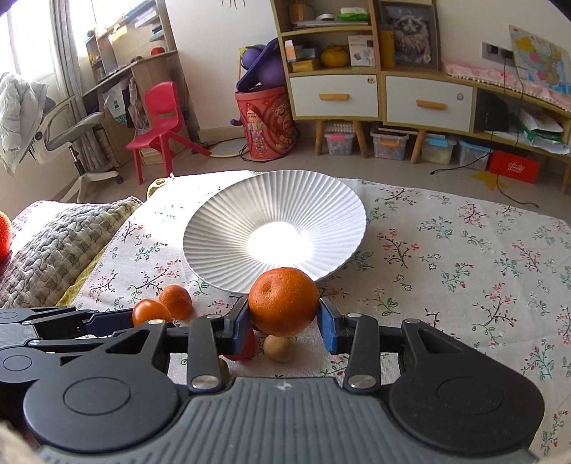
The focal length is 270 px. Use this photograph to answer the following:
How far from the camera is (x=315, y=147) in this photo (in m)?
1.19

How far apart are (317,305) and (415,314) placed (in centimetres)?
14.7

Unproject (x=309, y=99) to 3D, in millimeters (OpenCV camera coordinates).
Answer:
(109, -592, 986)

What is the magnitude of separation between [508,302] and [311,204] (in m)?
0.27

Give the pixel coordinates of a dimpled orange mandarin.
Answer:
[284,302]

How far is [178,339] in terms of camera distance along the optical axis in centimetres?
8.4

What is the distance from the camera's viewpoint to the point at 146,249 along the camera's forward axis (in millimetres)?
352

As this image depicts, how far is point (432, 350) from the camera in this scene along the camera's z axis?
0.239 feet

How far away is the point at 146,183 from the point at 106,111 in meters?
0.80

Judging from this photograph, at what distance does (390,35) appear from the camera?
0.77 m

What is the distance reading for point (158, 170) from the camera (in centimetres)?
144.6

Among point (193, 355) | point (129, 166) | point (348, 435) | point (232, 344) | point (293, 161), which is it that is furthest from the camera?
point (129, 166)

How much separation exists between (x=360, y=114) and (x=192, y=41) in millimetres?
1096

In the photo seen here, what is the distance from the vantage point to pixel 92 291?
300 millimetres

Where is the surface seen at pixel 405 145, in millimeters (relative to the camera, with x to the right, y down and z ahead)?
(546, -432, 1040)

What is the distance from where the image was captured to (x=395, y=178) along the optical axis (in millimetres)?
991

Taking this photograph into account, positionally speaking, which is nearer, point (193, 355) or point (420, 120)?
point (193, 355)

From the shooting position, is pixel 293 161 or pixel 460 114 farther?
pixel 293 161
